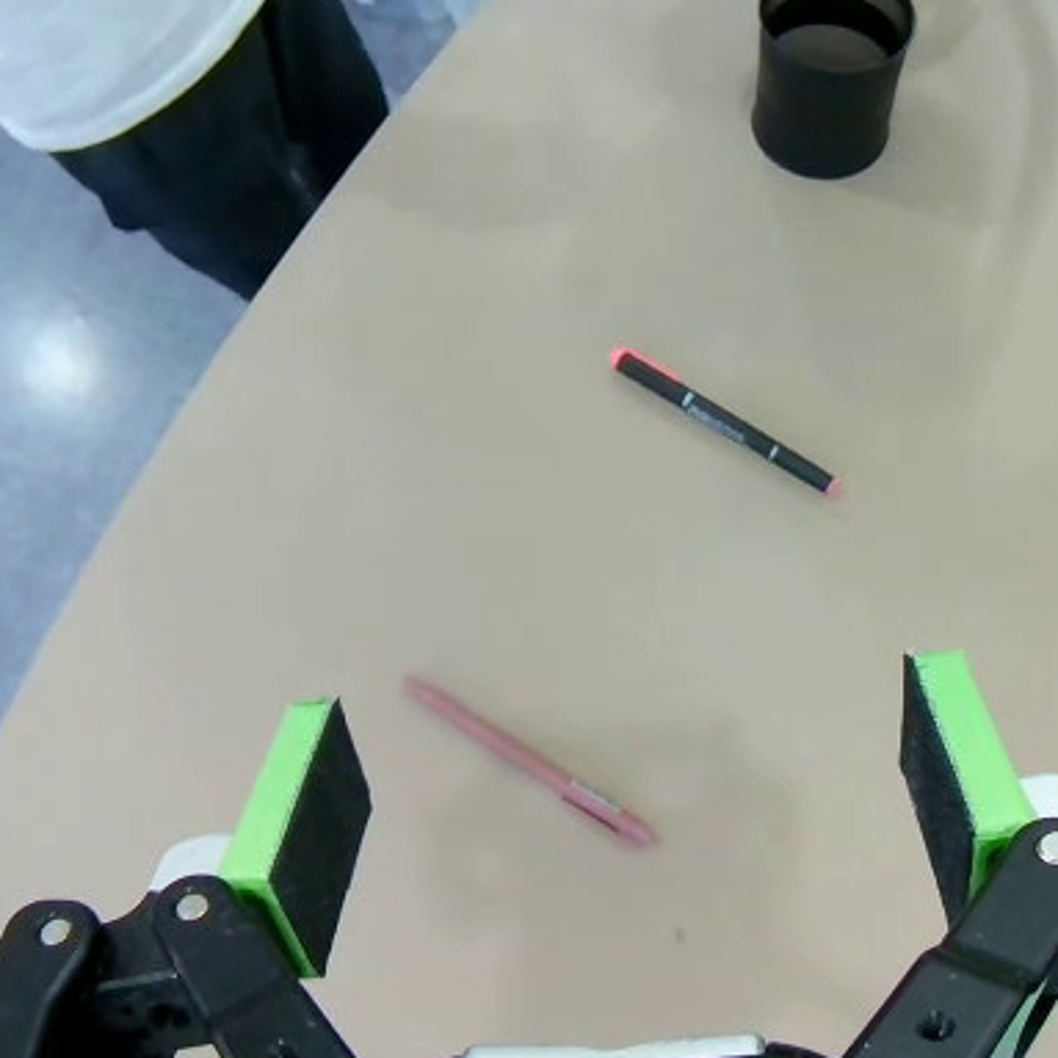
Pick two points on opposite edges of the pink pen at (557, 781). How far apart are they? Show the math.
True size ≈ 14.4 cm
Opposite edges: (407, 682), (652, 843)
Size in the image = √((652 − 407)² + (843 − 682)²) = 293 px
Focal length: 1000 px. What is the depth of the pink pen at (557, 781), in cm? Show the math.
Distance from the camera = focal length × true size / size in the image = 1000 × 14.4 / 293 = 49.1 cm
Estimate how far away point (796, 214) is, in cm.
55.7
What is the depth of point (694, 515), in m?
0.51
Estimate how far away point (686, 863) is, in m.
0.45
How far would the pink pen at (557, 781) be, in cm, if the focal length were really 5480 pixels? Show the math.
Distance from the camera = focal length × true size / size in the image = 5480 × 14.4 / 293 = 269.3 cm
